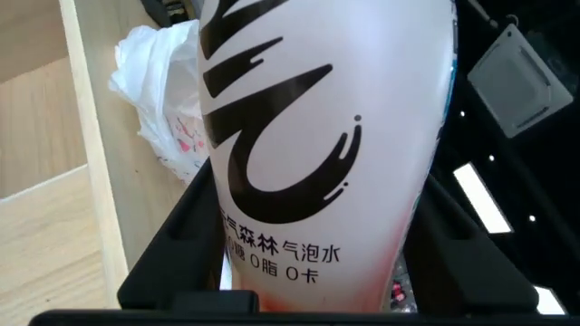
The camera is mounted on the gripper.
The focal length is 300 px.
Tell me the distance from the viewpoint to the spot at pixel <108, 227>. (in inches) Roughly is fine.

11 in.

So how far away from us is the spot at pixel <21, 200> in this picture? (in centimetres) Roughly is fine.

The depth is 25 cm.

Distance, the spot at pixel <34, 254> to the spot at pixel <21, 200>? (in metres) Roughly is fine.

About 0.05 m.

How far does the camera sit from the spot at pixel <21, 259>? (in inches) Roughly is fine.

That's 9 in.

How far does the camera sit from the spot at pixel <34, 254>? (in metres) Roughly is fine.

Around 0.23 m.

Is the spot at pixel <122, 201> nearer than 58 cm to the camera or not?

yep

